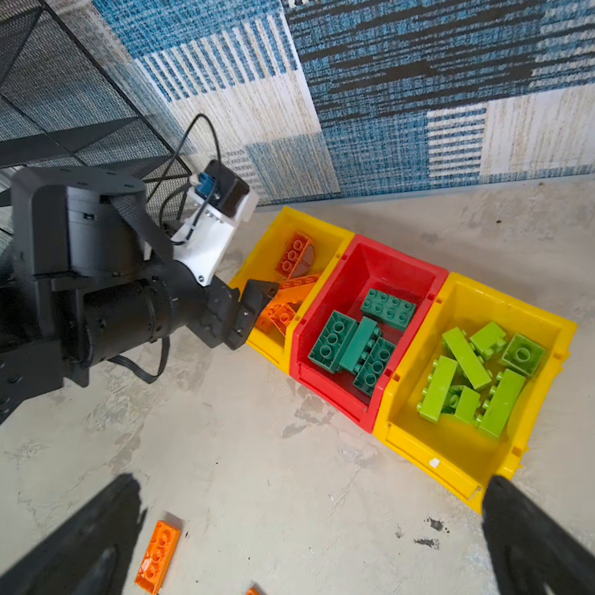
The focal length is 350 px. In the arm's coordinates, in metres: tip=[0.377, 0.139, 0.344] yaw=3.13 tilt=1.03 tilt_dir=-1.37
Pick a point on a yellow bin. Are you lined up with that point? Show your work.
Yellow bin: pixel (328, 236)
Going straight down, the gripper lands at: (411, 515)
Offset right in the image ≈ -0.053 m
Offset up in the image ≈ 0.295 m
Image right, in the arm's axes = (cos(yaw), sin(yaw)) = (cos(3.13), sin(3.13)) = (-1.000, 0.012)
Image up, in the arm's axes = (-sin(yaw), cos(yaw)) = (-0.012, -1.000)
Move = offset right × image right + offset up × image up = -0.053 × (-1.000, 0.012) + 0.295 × (-0.012, -1.000) = (0.049, -0.296) m
New position = tip + move = (0.377, 0.139) + (0.049, -0.296) = (0.426, -0.157) m
Distance to move = √(0.049² + (-0.296)²) = 0.300 m
Lined up (within 0.02 m)? 0.300 ≥ 0.02, so no
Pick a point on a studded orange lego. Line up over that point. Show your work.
Studded orange lego: pixel (166, 536)
Going straight down, the gripper lands at: (411, 515)
Offset right in the image ≈ -0.293 m
Offset up in the image ≈ -0.017 m
Image right, in the arm's axes = (cos(yaw), sin(yaw)) = (cos(3.13), sin(3.13)) = (-1.000, 0.012)
Image up, in the arm's axes = (-sin(yaw), cos(yaw)) = (-0.012, -1.000)
Move = offset right × image right + offset up × image up = -0.293 × (-1.000, 0.012) + (-0.017) × (-0.012, -1.000) = (0.293, 0.013) m
New position = tip + move = (0.377, 0.139) + (0.293, 0.013) = (0.670, 0.152) m
Distance to move = √(0.293² + 0.013²) = 0.293 m
Already lined up (within 0.02 m)? 0.293 ≥ 0.02, so no
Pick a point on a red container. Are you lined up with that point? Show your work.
Red container: pixel (373, 266)
Going straight down, the gripper lands at: (411, 515)
Offset right in the image ≈ -0.004 m
Offset up in the image ≈ 0.263 m
Image right, in the arm's axes = (cos(yaw), sin(yaw)) = (cos(3.13), sin(3.13)) = (-1.000, 0.012)
Image up, in the arm's axes = (-sin(yaw), cos(yaw)) = (-0.012, -1.000)
Move = offset right × image right + offset up × image up = -0.004 × (-1.000, 0.012) + 0.263 × (-0.012, -1.000) = (0.001, -0.263) m
New position = tip + move = (0.377, 0.139) + (0.001, -0.263) = (0.378, -0.124) m
Distance to move = √(0.001² + (-0.263)²) = 0.263 m
Lined up (within 0.02 m)? 0.263 ≥ 0.02, so no
